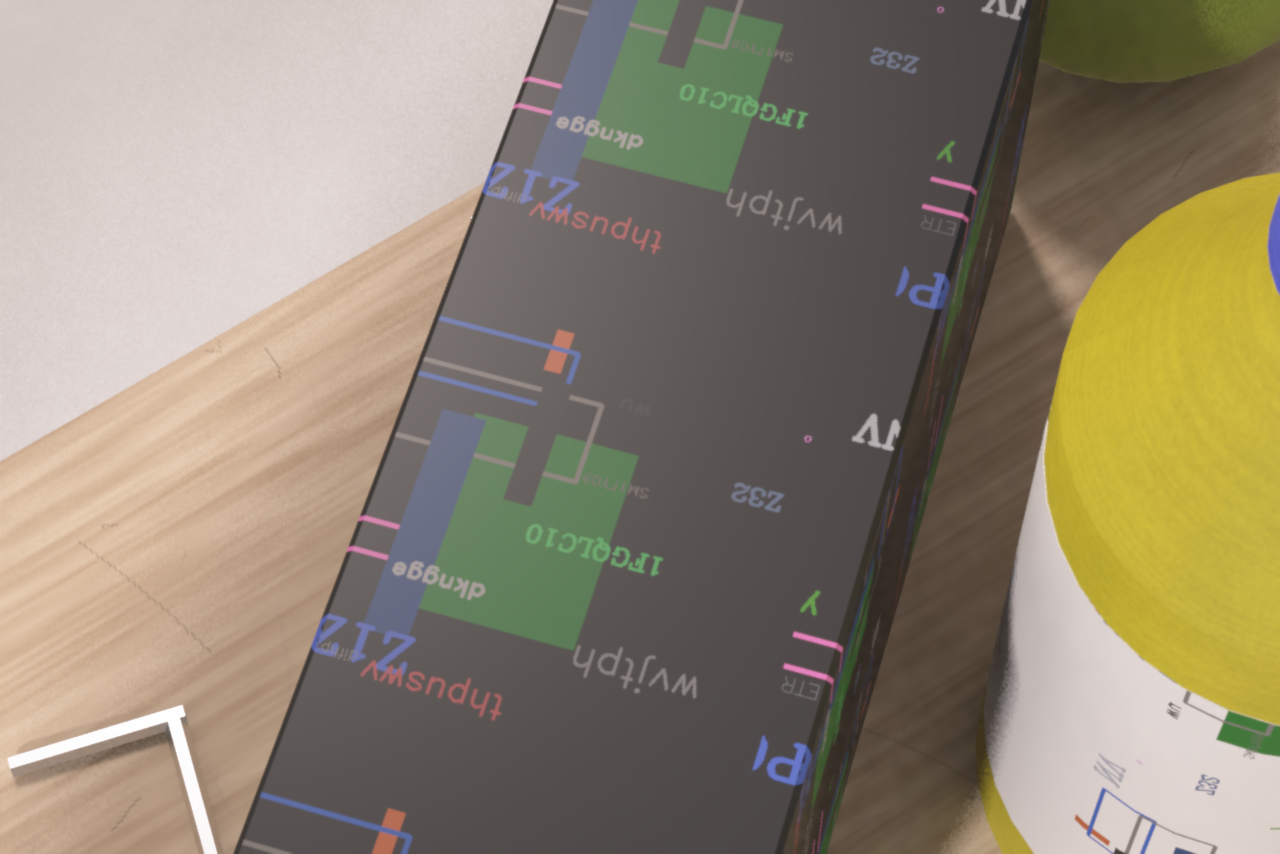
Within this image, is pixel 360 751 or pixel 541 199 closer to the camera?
pixel 360 751

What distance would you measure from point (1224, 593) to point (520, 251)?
0.100 metres

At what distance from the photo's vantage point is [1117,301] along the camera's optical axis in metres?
0.362

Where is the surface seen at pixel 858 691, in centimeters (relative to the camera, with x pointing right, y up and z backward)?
(3.0, -3.6, -42.9)

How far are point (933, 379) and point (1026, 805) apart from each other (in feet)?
0.213

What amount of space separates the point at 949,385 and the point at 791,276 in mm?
73

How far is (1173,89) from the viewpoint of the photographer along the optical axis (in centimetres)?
51.8

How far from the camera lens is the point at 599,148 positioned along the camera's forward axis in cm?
40.0

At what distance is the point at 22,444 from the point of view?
491 mm

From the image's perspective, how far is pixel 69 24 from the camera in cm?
52.7

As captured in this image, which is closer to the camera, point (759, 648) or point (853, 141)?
point (759, 648)

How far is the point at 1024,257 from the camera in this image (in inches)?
19.83

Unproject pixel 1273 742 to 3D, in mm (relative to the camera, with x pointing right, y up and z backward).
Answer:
(74, -37, -368)

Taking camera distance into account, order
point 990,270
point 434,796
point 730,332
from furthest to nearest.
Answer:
point 990,270 → point 730,332 → point 434,796

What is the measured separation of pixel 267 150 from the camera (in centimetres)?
51.5

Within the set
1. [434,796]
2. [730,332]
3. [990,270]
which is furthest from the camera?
[990,270]

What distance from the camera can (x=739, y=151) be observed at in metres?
0.399

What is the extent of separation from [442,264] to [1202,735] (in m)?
0.175

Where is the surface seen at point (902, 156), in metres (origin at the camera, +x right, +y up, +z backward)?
(0.033, 0.034, -0.399)

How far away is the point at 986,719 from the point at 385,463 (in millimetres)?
112

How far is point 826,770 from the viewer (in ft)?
1.319

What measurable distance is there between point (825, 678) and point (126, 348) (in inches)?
6.80

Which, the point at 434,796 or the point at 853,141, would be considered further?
the point at 853,141
